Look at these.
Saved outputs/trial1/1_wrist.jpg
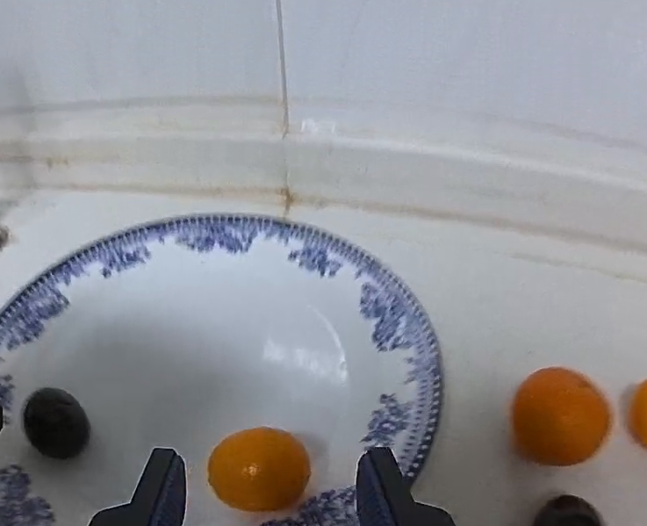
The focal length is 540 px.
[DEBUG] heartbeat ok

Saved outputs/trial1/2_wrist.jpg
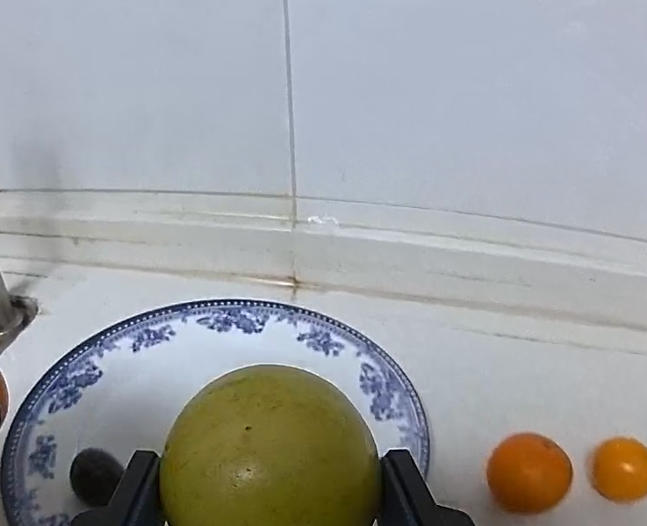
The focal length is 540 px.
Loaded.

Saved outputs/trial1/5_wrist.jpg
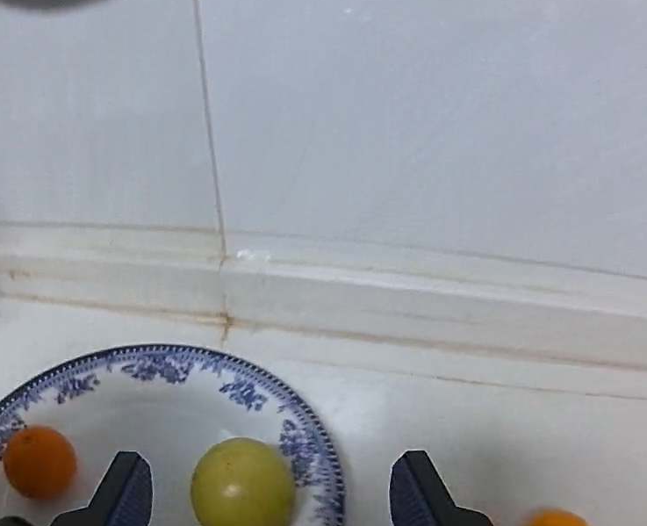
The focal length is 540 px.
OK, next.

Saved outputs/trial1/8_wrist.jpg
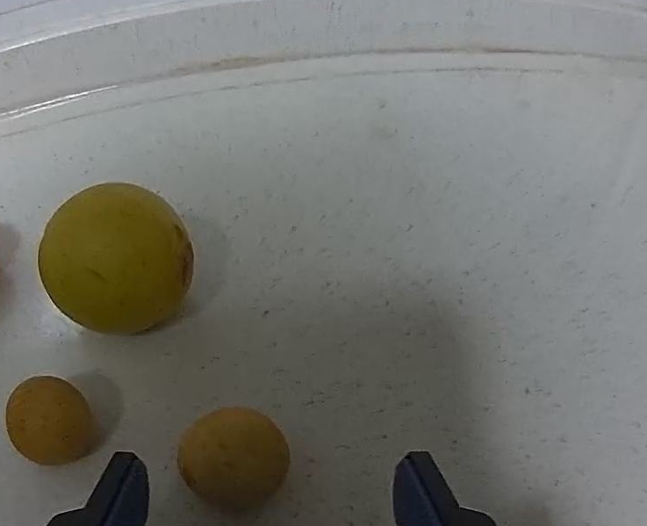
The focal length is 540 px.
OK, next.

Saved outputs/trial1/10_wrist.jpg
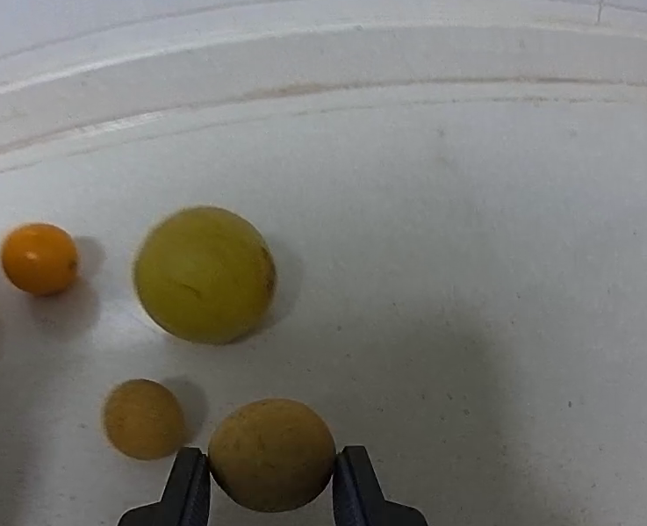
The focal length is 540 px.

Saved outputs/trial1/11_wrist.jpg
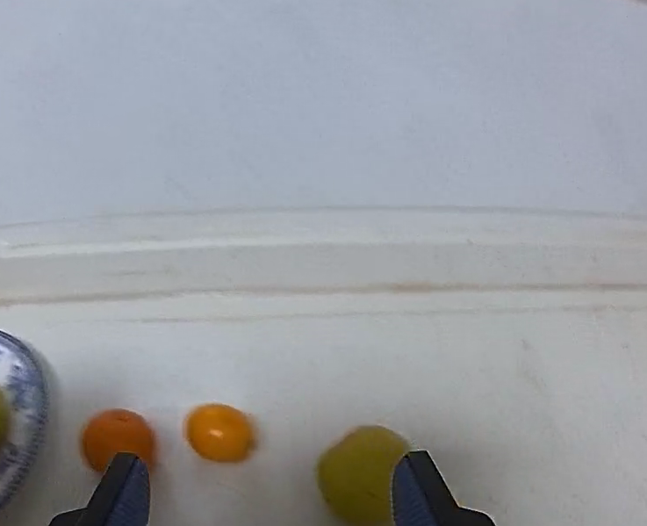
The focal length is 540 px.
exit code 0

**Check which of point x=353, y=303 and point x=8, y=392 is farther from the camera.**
That would be point x=353, y=303.

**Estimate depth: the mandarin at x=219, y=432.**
About 25.7 centimeters.

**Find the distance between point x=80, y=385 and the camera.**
Approximately 30.9 centimeters.

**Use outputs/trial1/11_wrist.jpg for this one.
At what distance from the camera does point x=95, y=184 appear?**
35.0 centimeters from the camera.

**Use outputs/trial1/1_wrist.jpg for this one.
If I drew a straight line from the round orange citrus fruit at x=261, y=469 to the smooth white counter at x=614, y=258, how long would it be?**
Just about 24.5 centimeters.

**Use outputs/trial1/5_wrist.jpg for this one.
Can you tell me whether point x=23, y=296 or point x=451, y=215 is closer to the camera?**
Pretty sure it's point x=451, y=215.

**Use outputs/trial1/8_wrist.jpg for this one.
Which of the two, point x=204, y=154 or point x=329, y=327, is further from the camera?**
The farther one is point x=204, y=154.

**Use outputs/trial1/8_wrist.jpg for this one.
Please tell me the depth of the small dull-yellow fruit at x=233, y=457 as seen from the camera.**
The depth is 11.7 centimeters.

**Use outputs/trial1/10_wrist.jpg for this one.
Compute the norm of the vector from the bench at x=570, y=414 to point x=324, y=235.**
The distance is about 12.5 centimeters.

